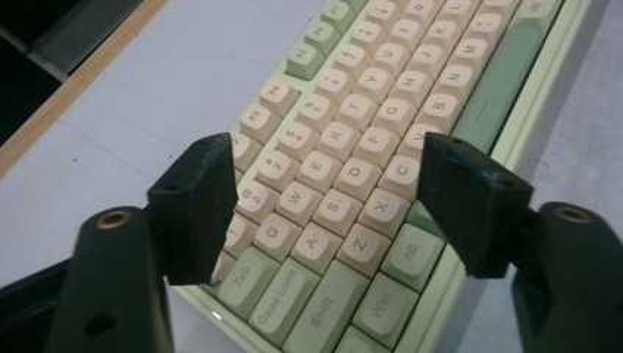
At what distance from the camera does the keyboard at (346, 88) appear, in m? Answer: 0.171 m
At what distance from the camera does the point at (401, 265) appear, in m? Answer: 0.123 m
At what distance from the camera does the point at (276, 187) appear, in m? Answer: 0.157 m
At what distance from the camera does the point at (156, 240) appear, in m? Answer: 0.073 m
At what distance from the camera does the point at (419, 302) appear, in m? Answer: 0.122 m
At what distance from the camera does the point at (600, 200) appear, in m? Answer: 0.137 m
